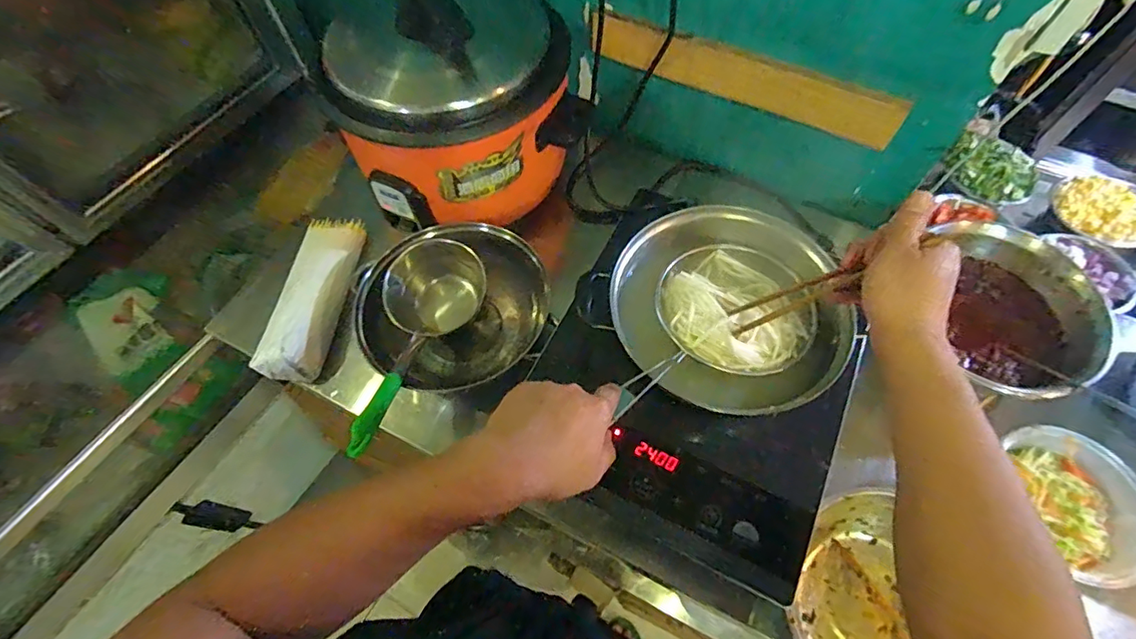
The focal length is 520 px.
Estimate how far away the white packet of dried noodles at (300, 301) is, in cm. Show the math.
Edges: (349, 220), (279, 381)
Physical span ~ 26.1 cm
Apparent span = sqrt((349 - 279)**2 + (381 - 220)**2) = 176 px
Depth = focal length * physical span / apparent span = 520 * 26.1 / 176 = 77.1 cm
